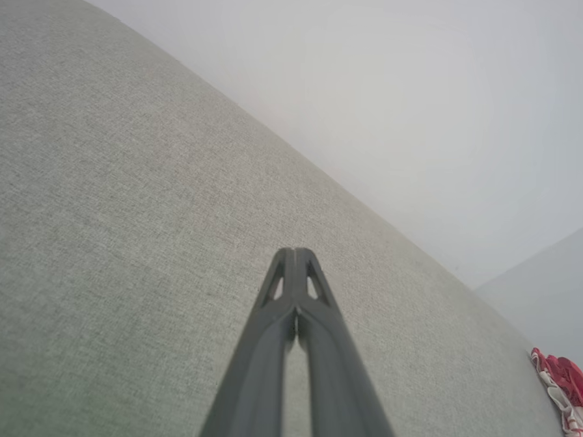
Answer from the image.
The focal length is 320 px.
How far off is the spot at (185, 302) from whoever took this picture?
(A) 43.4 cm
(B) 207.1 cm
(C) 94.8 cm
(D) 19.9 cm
D
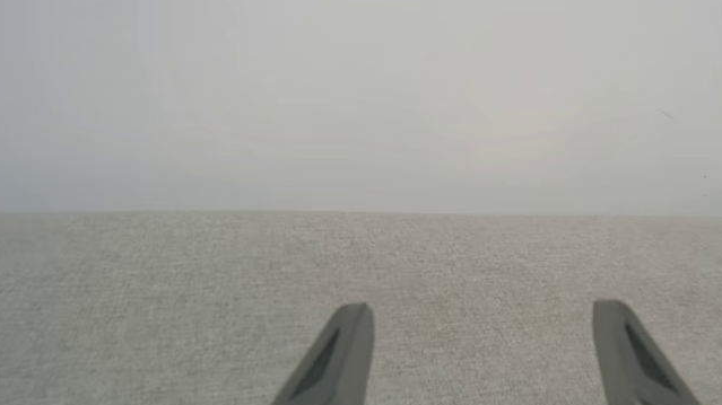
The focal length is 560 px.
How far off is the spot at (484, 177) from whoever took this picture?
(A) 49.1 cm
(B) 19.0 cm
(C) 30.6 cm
A
